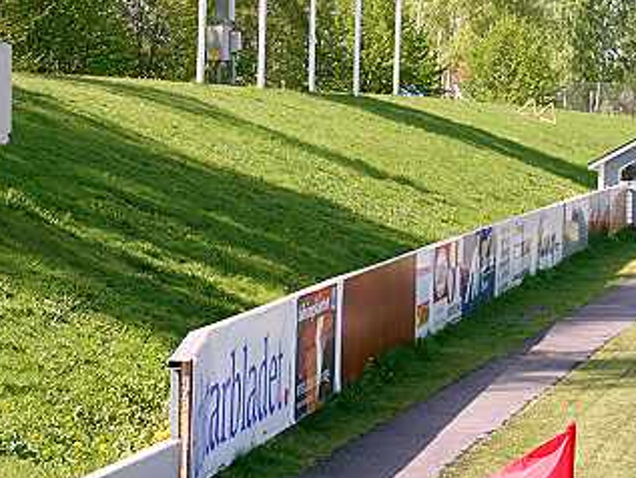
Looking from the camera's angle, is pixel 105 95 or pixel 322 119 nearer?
pixel 105 95

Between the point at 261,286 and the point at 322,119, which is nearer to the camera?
the point at 261,286

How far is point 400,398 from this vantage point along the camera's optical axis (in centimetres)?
2180

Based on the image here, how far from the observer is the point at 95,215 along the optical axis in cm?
2632

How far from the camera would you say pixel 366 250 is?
33.2 meters

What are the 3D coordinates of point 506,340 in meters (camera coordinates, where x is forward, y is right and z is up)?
(27.02, 2.88, -1.54)

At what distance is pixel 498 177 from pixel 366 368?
28.6 meters

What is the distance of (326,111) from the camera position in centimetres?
5010

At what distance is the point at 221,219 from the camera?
98.8 feet

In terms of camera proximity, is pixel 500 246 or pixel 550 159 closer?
pixel 500 246

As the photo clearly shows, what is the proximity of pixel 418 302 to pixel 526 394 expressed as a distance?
3.43 meters

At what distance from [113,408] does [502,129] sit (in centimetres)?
4708

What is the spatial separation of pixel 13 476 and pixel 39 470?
17.0 inches

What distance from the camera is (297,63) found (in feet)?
259

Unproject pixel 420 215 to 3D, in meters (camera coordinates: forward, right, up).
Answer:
(39.68, 2.29, 0.52)

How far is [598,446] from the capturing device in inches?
742

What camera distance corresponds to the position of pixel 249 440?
57.3 ft

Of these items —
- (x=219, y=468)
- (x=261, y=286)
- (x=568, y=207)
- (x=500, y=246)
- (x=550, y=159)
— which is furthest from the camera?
(x=550, y=159)

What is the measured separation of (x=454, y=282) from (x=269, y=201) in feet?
23.3

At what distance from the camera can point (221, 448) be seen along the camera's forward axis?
53.7ft

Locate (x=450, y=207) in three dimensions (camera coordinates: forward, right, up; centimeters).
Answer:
(4238, 317, 74)

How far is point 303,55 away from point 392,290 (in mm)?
56128

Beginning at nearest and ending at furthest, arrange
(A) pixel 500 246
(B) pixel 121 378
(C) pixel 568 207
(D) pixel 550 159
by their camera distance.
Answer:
(B) pixel 121 378, (A) pixel 500 246, (C) pixel 568 207, (D) pixel 550 159
